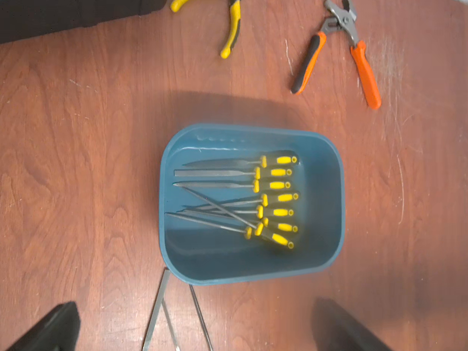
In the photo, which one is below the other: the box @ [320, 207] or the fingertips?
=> the fingertips
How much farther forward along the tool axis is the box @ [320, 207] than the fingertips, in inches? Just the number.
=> 9.3
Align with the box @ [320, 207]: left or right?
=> right
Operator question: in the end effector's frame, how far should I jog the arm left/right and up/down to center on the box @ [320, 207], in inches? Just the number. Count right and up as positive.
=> [6.9, -4.9]
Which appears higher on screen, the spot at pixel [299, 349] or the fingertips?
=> the fingertips
